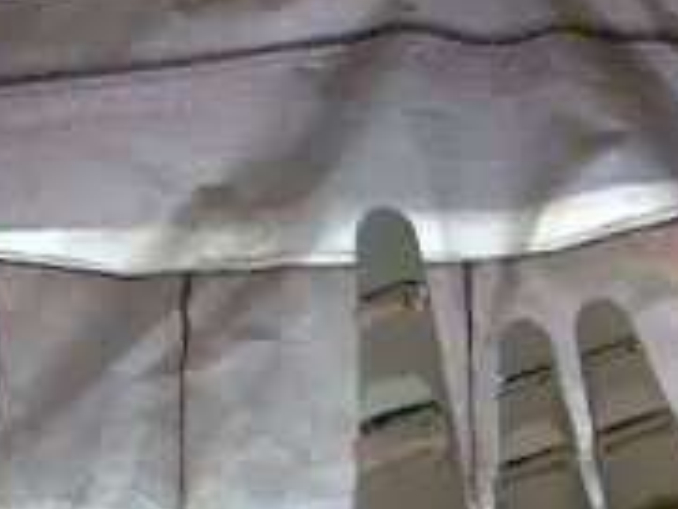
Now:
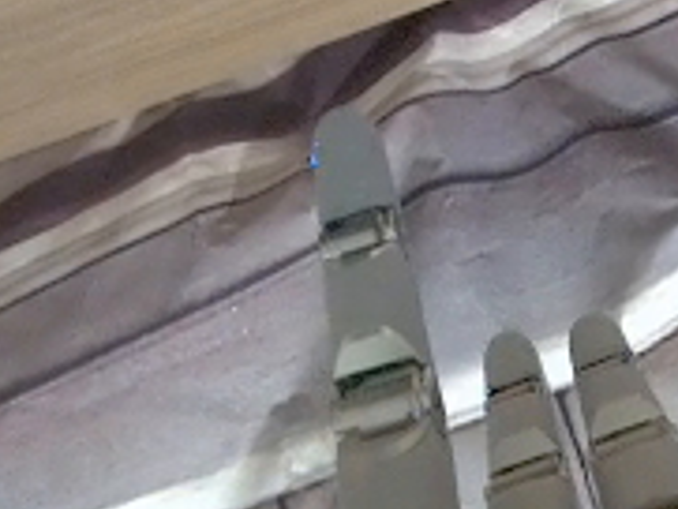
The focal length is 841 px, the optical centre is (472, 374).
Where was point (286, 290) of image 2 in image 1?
[237, 79]
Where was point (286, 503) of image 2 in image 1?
[191, 280]
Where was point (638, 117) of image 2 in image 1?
[612, 31]
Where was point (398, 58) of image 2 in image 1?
out of view
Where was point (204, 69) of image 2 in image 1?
out of view
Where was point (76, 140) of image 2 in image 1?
out of view
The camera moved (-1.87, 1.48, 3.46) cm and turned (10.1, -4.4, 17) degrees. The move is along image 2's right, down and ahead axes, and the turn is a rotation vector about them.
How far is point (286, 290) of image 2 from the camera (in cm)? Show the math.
Match in image 1: (237, 79)
Lens distortion: small, but non-square pixels can throw off triangulation
Depth by eye ≈ 47.7 cm
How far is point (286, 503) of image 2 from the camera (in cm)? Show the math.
Match in image 1: (191, 280)
Lens distortion: small, but non-square pixels can throw off triangulation
Depth by eye ≈ 48.5 cm
